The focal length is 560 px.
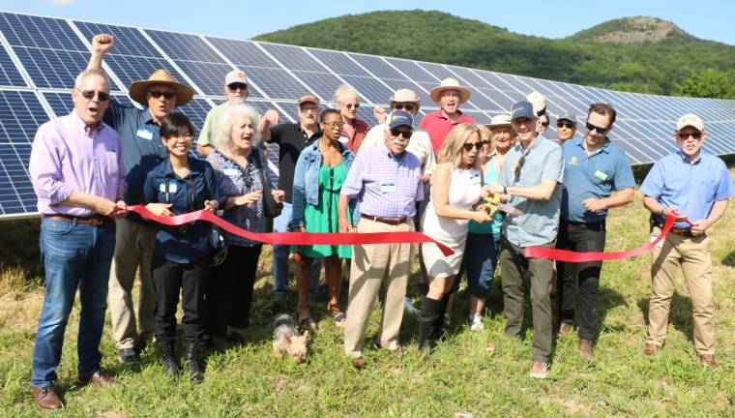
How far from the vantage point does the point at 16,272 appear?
6.05 m

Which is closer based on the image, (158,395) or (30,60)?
(158,395)

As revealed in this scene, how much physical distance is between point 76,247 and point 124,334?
1141 mm

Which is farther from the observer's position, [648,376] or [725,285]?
[725,285]

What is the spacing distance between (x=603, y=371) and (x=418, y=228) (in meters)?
2.34

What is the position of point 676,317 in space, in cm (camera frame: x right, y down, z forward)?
(320, 113, 579)

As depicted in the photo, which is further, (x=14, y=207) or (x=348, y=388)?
(x=14, y=207)

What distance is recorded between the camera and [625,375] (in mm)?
4539

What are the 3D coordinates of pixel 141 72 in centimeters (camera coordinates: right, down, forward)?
(-335, -203, 827)

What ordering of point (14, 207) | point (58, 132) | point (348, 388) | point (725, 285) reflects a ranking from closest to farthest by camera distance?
point (58, 132) → point (348, 388) → point (14, 207) → point (725, 285)

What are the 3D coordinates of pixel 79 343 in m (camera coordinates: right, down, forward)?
(-2.03, 0.95, 3.93)

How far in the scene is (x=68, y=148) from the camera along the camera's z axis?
11.4ft

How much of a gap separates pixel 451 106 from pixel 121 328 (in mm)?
3676

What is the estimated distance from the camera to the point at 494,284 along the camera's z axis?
21.7 feet

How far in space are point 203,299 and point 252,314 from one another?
138cm

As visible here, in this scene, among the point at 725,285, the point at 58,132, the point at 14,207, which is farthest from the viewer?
the point at 725,285

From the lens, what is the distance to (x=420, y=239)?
4410 millimetres

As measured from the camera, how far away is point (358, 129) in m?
5.60

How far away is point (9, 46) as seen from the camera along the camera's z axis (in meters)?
7.53

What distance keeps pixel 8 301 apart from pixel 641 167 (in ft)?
50.9

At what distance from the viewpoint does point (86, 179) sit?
356 cm

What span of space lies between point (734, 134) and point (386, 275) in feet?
67.4

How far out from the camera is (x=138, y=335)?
15.4ft
